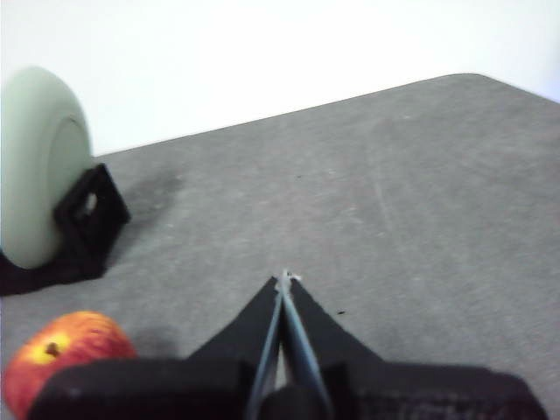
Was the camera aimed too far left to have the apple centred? no
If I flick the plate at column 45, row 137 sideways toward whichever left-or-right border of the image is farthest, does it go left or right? right
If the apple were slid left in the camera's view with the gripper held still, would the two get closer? no
